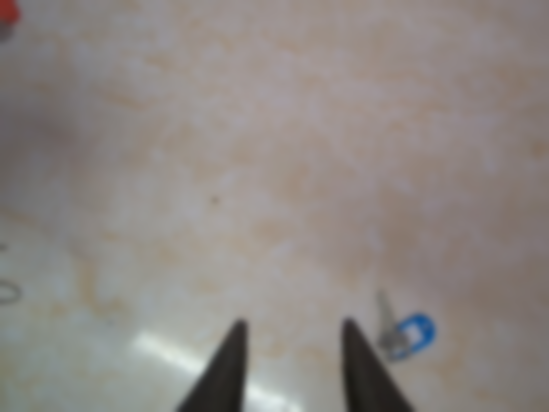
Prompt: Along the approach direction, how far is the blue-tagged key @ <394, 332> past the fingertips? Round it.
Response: Something like 8 centimetres.

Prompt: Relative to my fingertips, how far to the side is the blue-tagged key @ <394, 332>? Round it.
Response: Maybe 9 centimetres right.

